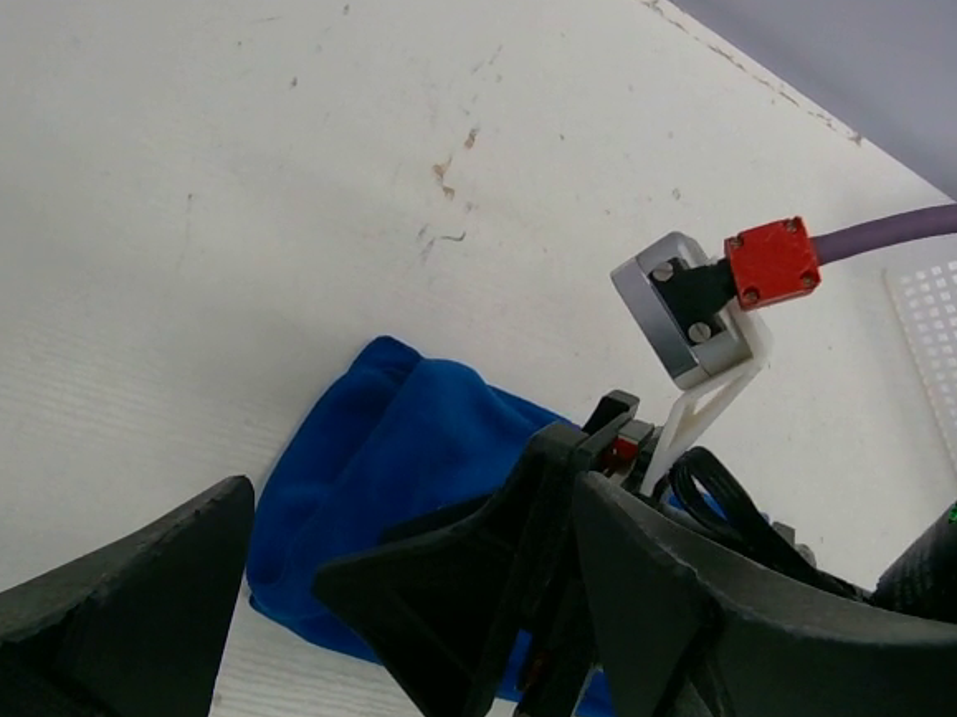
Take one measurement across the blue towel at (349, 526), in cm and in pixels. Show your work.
Actual size ~ 15.9 cm
Opposite edges: (277, 621), (469, 368)
Size in pixels = sqrt((469 - 277)**2 + (621 - 368)**2) = 318 px
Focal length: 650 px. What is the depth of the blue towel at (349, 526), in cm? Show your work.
Distance = focal length * actual size / size in pixels = 650 * 15.9 / 318 = 32.5 cm
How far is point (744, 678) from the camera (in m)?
0.068
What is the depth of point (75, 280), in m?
0.287
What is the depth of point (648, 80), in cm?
46.5
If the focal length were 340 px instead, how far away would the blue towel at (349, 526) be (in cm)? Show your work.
Distance = focal length * actual size / size in pixels = 340 * 15.9 / 318 = 17.0 cm
